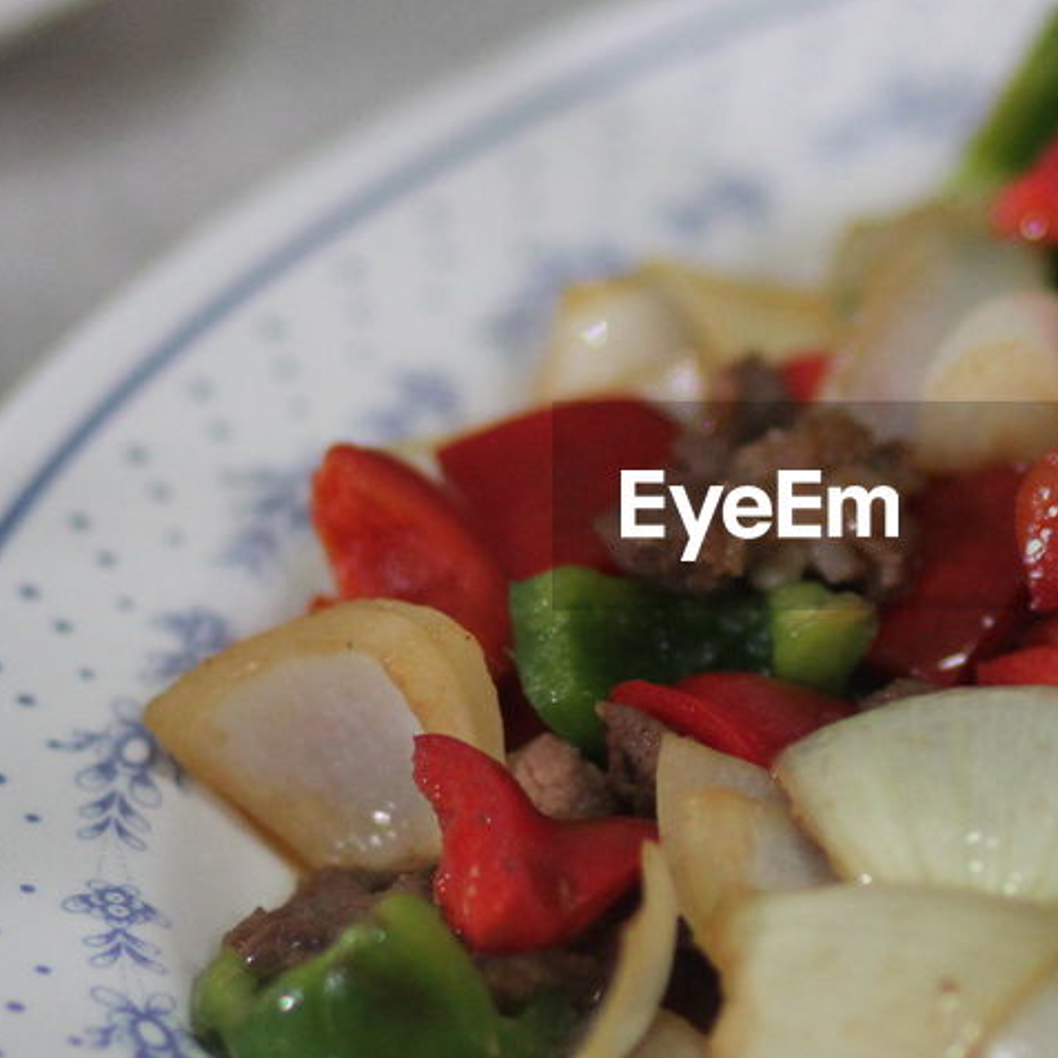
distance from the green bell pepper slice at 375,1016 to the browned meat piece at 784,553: 0.07 m
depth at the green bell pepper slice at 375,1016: 0.39 m
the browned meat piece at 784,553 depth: 0.44 m
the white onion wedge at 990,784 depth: 0.40 m
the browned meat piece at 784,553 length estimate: 0.03 m
